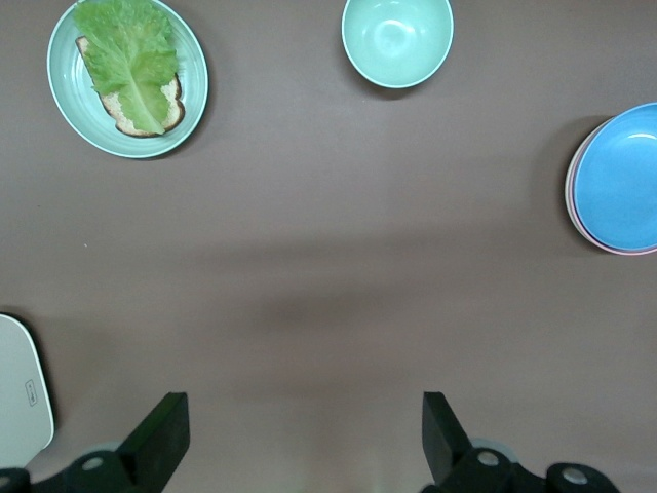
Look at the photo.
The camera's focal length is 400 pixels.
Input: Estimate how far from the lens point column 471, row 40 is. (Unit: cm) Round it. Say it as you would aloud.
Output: Fifty-three centimetres.
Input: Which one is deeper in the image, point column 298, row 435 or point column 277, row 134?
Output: Point column 298, row 435.
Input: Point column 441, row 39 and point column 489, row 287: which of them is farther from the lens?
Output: Point column 489, row 287.
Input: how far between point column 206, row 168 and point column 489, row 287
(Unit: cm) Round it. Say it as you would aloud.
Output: Forty-five centimetres.
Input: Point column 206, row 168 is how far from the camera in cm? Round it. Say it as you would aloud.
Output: Fifty-five centimetres.
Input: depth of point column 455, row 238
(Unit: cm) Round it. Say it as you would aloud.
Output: Fifty-eight centimetres.
